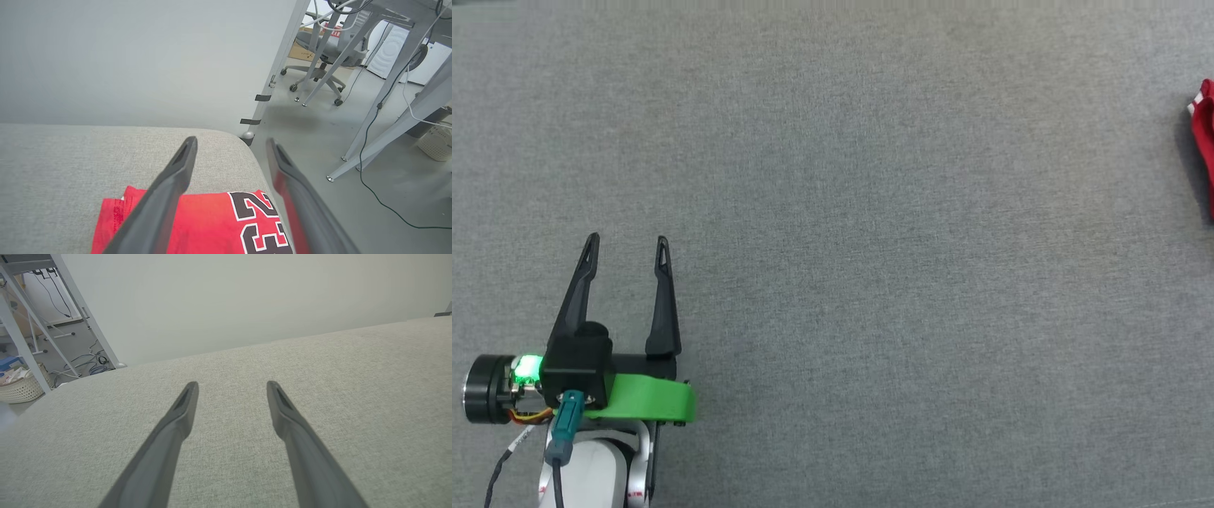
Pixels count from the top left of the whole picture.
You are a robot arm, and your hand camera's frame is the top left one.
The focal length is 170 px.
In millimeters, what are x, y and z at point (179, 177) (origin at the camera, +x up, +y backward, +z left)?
(-24, -81, 21)

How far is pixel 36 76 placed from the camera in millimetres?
424

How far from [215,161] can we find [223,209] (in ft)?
0.427

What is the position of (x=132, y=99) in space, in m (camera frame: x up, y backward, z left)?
(0.079, -0.494, 0.265)

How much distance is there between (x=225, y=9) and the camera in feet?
1.208

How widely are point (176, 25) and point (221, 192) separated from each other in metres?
0.364

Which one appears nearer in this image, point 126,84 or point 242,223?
point 242,223

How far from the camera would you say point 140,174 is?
276 mm

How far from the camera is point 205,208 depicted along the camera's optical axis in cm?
21.9

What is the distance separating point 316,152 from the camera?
1.076 metres

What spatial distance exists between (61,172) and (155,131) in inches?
6.49

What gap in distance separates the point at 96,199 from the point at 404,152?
6.431 ft

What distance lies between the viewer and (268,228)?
0.737ft

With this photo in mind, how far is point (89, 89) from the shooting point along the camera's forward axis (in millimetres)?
462

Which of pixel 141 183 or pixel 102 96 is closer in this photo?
pixel 141 183

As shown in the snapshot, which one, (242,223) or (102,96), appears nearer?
(242,223)

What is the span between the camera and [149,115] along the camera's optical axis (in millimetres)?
535

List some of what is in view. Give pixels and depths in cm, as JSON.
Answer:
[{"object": "floor", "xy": [317, 151], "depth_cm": 108.8}]
